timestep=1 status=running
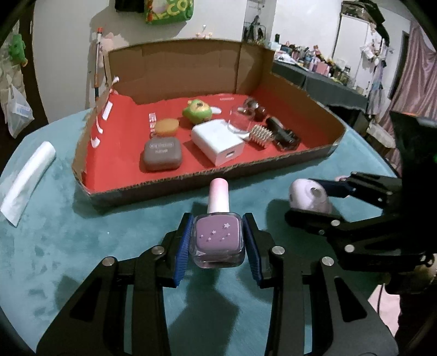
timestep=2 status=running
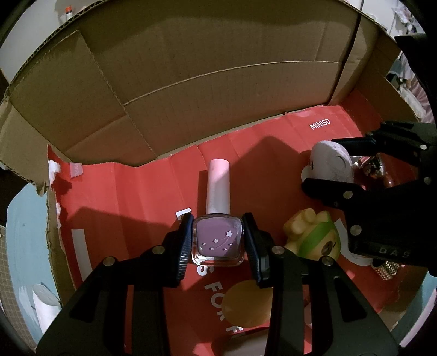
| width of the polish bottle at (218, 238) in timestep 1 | 1.3 inches |
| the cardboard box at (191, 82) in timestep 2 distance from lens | 3.8 inches |
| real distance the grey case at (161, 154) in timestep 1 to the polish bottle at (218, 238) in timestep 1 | 5.0 inches |
